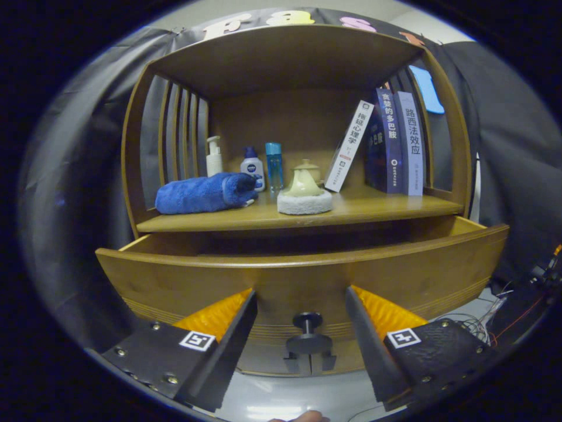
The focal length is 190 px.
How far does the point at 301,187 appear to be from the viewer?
0.804ft

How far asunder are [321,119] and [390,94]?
24.9cm

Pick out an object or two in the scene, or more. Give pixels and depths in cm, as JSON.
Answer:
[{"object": "white pump bottle", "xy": [214, 155], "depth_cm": 46.8}, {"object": "small white bottle", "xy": [253, 167], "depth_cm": 48.9}, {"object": "wooden drawer", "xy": [298, 275], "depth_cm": 13.8}, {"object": "pale teapot", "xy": [304, 182], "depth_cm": 25.0}, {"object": "rolled blue towel", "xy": [205, 193], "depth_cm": 28.4}]

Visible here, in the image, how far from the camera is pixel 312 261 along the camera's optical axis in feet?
0.450

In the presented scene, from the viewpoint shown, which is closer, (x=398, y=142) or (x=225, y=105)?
(x=398, y=142)

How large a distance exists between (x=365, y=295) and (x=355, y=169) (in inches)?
19.57

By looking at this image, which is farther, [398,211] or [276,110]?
[276,110]

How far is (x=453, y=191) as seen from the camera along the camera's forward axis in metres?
0.217

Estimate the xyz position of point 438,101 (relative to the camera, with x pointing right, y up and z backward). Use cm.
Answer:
(64.4, 56.2, -46.6)

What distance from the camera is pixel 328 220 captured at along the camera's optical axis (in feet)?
0.731

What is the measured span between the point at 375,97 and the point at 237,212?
38.5 cm

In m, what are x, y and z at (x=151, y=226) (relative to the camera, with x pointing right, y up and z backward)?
(-0.212, -0.025, -0.259)

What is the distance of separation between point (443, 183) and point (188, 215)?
0.886 m

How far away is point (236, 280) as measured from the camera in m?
0.144

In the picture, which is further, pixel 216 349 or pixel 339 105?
pixel 339 105

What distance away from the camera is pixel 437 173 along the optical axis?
57.2 centimetres

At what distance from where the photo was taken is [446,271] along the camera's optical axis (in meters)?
0.128

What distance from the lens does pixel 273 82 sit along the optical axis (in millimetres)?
434
